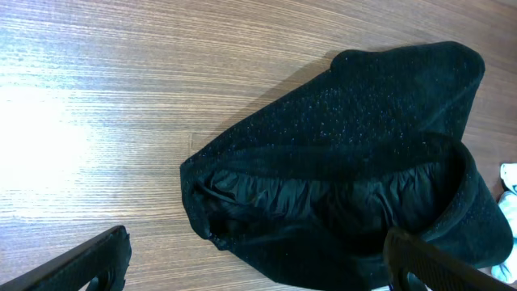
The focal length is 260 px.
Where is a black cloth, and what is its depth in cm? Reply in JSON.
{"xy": [345, 164], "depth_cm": 31.7}
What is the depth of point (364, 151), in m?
0.322
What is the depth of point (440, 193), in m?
0.311
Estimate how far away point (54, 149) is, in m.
0.265
